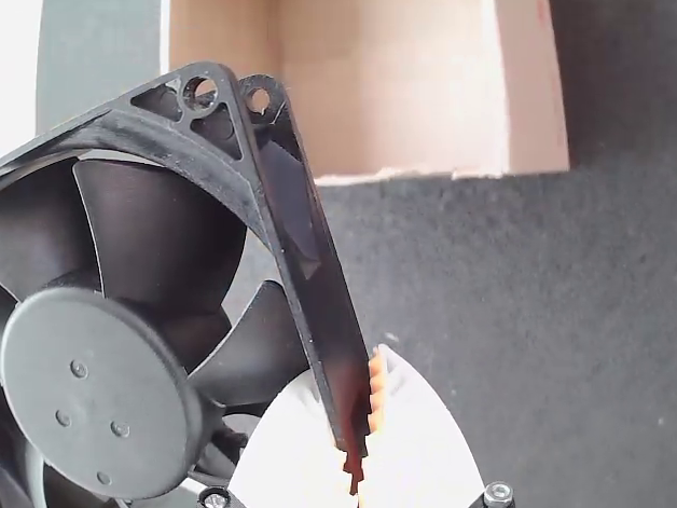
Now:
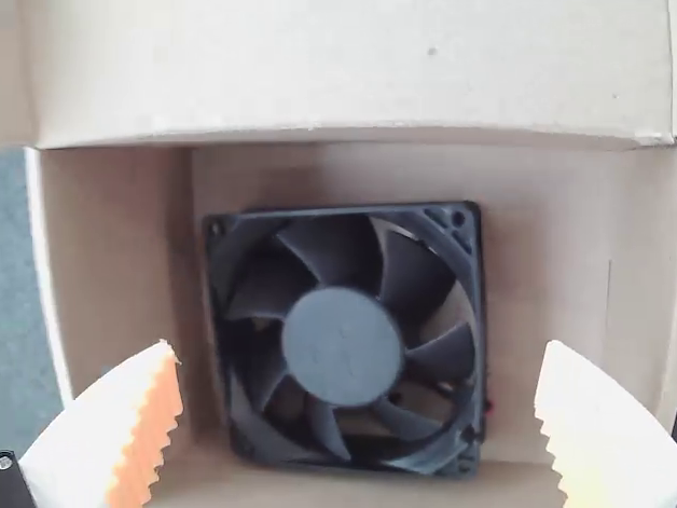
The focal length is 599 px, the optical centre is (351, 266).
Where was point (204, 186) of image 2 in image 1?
[267, 11]
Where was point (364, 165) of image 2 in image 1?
out of view
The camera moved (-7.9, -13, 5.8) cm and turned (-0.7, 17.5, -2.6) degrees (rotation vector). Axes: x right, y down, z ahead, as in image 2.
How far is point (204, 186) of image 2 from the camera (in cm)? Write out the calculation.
Match in image 1: (267, 11)
Lens distortion: too large to triangulate
Depth ≈ 24.0 cm
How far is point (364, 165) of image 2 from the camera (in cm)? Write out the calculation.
Match in image 1: out of view, so can't triangulate
Depth ≈ 22.0 cm
